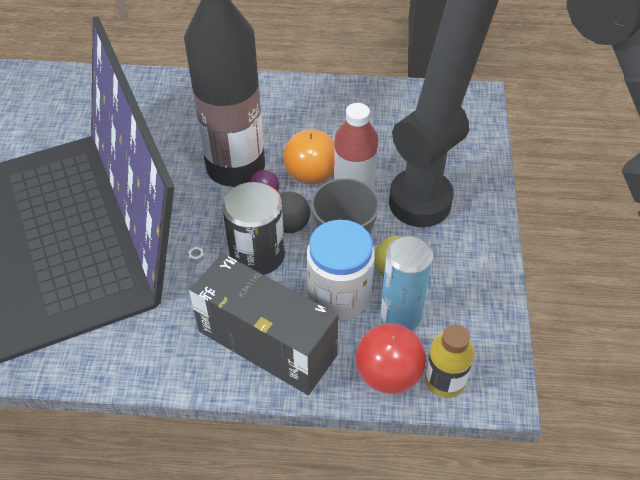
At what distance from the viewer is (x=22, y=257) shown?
3.440ft

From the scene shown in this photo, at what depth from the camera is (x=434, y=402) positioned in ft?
3.048

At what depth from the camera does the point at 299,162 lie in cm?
109.3

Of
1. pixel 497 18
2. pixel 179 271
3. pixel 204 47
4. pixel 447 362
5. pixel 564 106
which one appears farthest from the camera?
pixel 497 18

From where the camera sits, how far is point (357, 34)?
2.757 meters

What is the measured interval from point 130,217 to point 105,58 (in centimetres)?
20.8

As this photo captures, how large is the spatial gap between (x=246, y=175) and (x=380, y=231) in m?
0.209

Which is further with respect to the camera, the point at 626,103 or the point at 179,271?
the point at 626,103

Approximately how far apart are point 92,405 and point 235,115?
40.6 centimetres

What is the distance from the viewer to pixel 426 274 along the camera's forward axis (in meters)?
0.902

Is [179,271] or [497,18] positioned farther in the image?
[497,18]

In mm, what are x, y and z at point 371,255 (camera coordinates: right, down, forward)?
(61, 18, 937)

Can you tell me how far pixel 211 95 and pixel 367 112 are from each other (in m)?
0.201

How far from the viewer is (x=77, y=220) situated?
1.086 metres

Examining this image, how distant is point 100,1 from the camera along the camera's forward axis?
2882 mm

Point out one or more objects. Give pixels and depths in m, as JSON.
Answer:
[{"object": "bottle", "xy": [356, 147], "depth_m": 1.025}, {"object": "ball", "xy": [294, 212], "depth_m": 1.047}]

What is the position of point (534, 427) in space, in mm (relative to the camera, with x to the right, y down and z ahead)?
(247, 216, 909)

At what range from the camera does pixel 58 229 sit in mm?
1077
